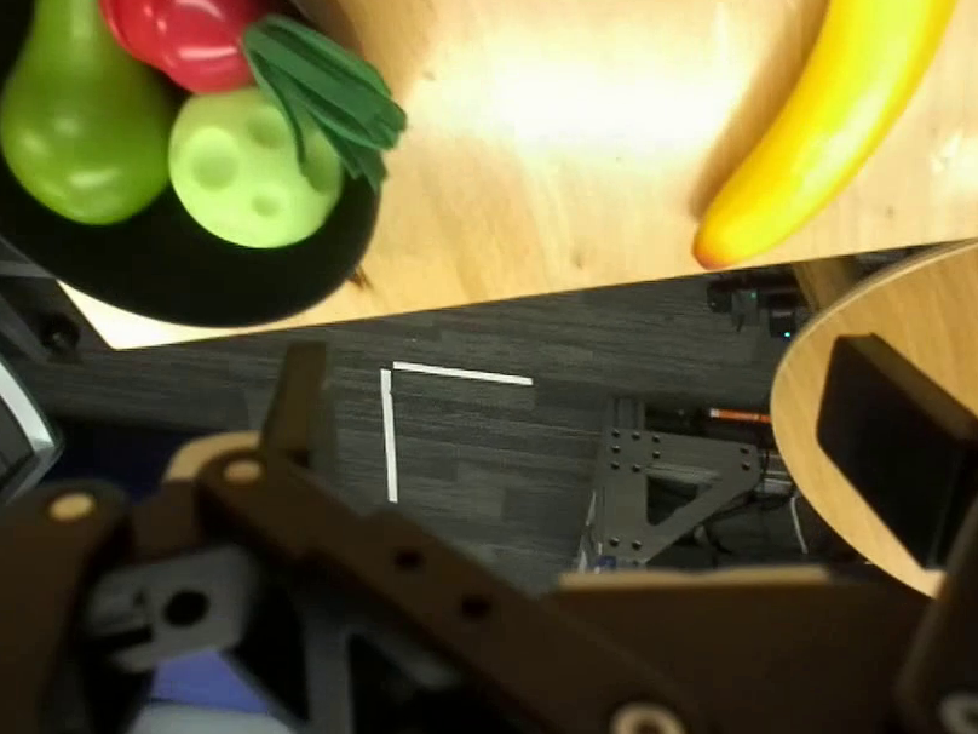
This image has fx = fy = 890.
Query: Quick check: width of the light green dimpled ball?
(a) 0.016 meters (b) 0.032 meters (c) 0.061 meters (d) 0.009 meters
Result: (c)
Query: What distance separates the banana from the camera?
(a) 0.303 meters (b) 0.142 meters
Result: (a)
